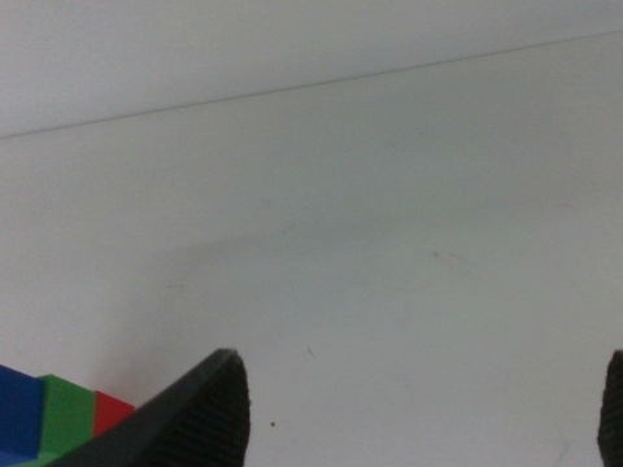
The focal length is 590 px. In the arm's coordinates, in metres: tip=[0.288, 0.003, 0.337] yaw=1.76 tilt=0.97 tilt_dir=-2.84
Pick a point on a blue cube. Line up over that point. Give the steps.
Blue cube: pixel (5, 409)
Spot straight below the gripper: below the image
Offset right in the image ~ -0.274 m
Offset up in the image ~ 0.072 m
Image right, in the arm's axes = (cos(yaw), sin(yaw)) = (cos(1.76), sin(1.76)) = (-0.188, 0.982)
Image up, in the arm's axes = (-sin(yaw), cos(yaw)) = (-0.982, -0.188)
Move = offset right * image right + offset up * image up = -0.274 * (-0.188, 0.982) + 0.072 * (-0.982, -0.188) = (-0.019, -0.283) m
New position = tip + move = (0.288, 0.003) + (-0.019, -0.283) = (0.269, -0.280) m
Length of the move = sqrt((-0.019)**2 + (-0.283)**2) = 0.284 m
Lined up before the move (within 0.02 m)? 0.284 >= 0.02, so no
